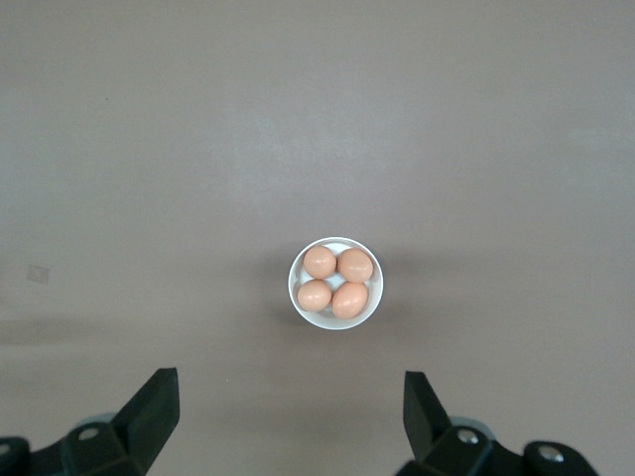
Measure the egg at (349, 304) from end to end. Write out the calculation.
Physical span ≈ 4.7 cm
Edges: (348, 319), (351, 282)
Span in pixels = √((351 - 348)² + (319 - 282)²) = 37 px
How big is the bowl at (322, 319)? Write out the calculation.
Physical span ≈ 12.1 cm
Edges: (288, 283), (382, 283)
Span in pixels = 382 - 288 = 94 px
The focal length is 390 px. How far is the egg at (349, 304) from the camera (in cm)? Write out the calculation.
Distance from the camera = focal length · physical span / span in pixels = 390 · 4.7 / 37 = 49.5 cm
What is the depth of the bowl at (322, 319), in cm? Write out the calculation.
Distance from the camera = focal length · physical span / span in pixels = 390 · 12.1 / 94 = 50.2 cm
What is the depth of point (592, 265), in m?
0.527
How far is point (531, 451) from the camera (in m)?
0.097
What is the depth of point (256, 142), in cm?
51.3
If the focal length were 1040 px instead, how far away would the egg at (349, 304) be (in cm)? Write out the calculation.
Distance from the camera = focal length · physical span / span in pixels = 1040 · 4.7 / 37 = 132.1 cm
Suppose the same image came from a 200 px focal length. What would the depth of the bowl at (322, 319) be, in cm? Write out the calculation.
Distance from the camera = focal length · physical span / span in pixels = 200 · 12.1 / 94 = 25.7 cm
